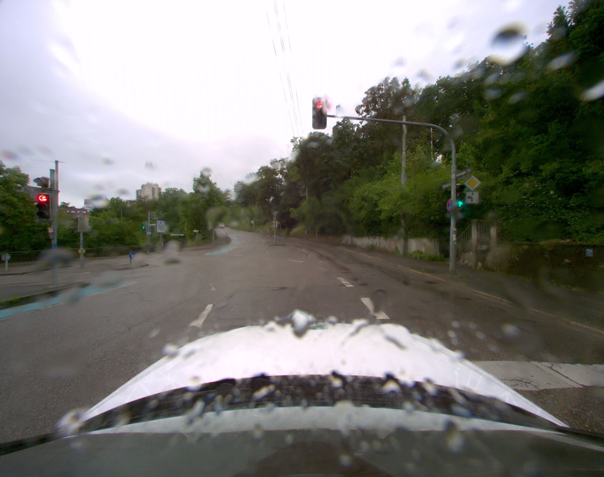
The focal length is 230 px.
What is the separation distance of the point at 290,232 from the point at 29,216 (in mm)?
33912

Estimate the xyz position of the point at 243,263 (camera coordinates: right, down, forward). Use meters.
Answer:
(-3.68, 1.50, 13.30)

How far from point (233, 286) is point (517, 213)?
384 inches

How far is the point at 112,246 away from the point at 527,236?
104 ft

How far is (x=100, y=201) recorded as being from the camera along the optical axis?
65.7m

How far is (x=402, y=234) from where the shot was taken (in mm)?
15151

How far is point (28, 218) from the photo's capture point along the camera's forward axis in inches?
840

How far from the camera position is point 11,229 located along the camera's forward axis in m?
20.9

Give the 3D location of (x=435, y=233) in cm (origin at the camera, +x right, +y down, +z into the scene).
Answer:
(707, -23, 1238)

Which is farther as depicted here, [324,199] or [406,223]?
[324,199]

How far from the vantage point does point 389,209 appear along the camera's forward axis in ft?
54.4

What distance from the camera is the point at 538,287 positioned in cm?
610

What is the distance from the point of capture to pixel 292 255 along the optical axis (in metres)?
16.9

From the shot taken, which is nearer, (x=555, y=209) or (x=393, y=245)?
(x=555, y=209)

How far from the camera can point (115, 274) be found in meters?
10.7

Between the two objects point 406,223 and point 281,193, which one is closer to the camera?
point 406,223

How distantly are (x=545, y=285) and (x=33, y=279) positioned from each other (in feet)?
66.3

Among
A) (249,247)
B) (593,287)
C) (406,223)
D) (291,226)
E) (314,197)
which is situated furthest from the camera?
(291,226)

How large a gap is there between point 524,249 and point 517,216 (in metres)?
1.13

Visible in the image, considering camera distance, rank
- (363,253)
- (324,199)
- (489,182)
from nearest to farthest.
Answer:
(489,182) < (363,253) < (324,199)

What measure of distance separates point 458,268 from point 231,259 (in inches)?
514

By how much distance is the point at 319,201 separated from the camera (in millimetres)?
33736

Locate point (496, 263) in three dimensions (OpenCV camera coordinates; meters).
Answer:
(7.11, 0.97, 8.44)
